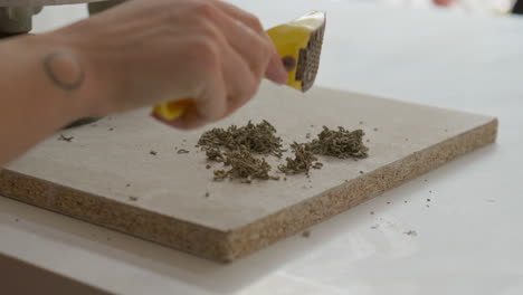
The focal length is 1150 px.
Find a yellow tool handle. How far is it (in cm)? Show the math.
Position in the image: (285, 49)
Edge pixels: (160, 116), (323, 22)
Size in pixels = √((323 - 160)² + (116 - 22)²) = 188 px
Real size ≈ 11.5 cm
Depth = focal length · real size / size in pixels = 1150 · 11.5 / 188 = 70.3 cm
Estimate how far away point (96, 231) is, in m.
0.701
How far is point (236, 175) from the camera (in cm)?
74.3
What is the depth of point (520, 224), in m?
0.743
